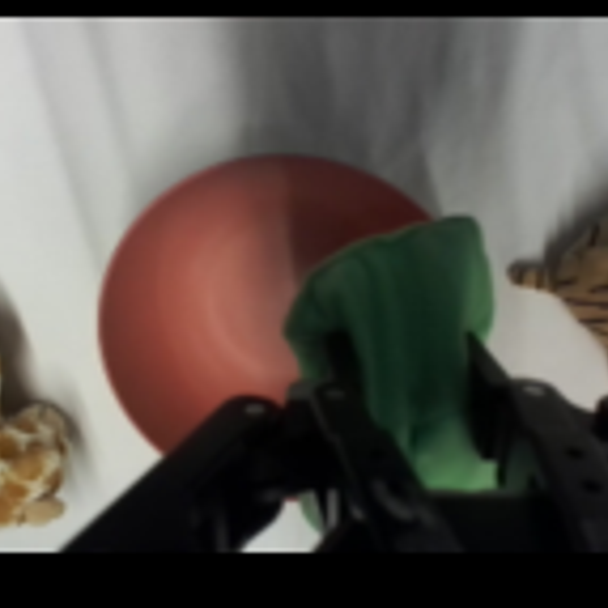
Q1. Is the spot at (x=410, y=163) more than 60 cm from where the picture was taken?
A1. no

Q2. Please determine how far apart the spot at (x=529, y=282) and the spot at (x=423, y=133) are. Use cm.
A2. 9.6 cm

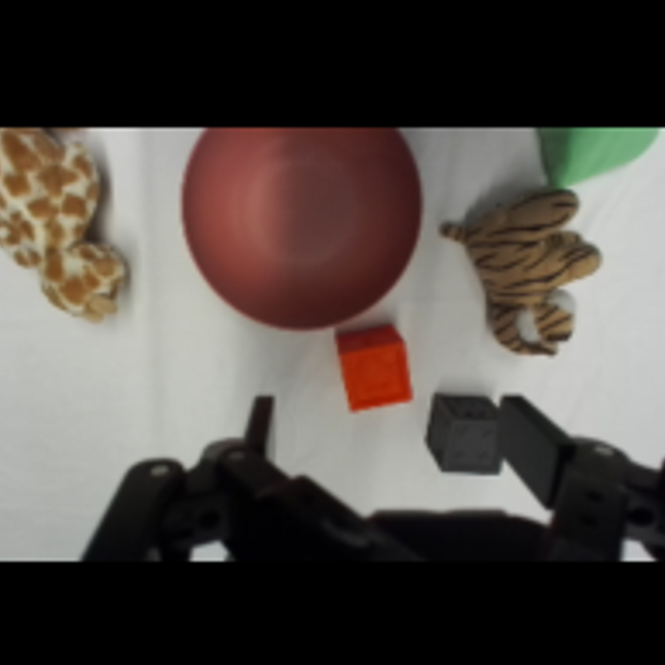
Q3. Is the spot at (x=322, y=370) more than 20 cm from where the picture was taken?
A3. yes

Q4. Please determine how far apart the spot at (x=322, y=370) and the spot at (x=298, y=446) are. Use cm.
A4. 8.7 cm

